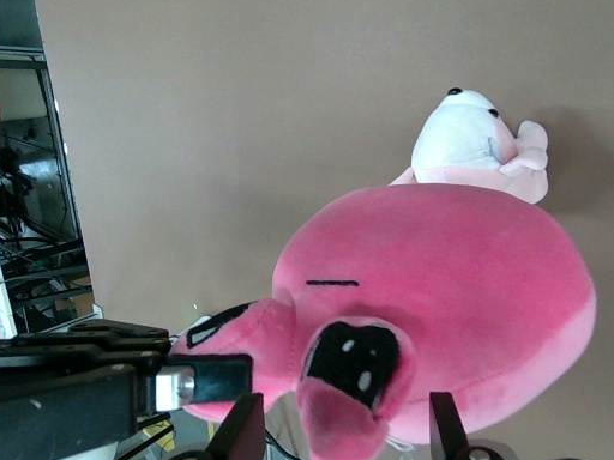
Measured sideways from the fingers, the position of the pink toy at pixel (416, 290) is 0.03 metres right.
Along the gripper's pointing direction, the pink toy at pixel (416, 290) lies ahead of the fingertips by 0.04 metres.
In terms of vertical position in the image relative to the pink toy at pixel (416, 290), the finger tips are further down.
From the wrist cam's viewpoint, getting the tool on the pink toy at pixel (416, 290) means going up.
